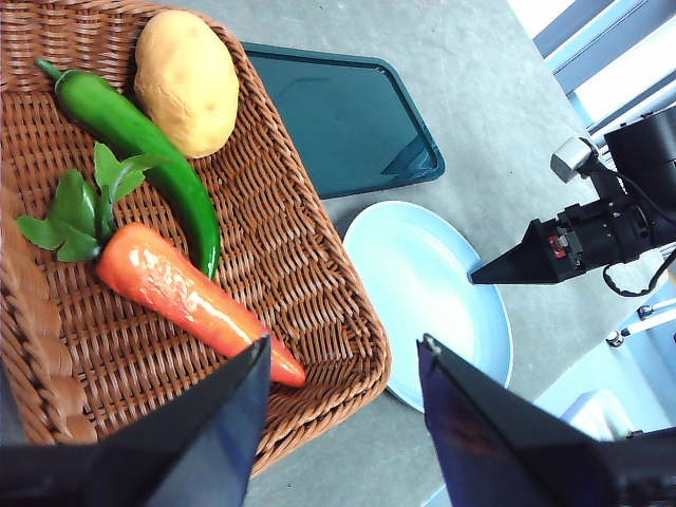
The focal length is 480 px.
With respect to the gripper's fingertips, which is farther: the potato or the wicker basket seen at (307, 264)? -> potato
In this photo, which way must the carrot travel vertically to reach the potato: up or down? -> up
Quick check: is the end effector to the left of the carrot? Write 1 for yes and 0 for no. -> 0
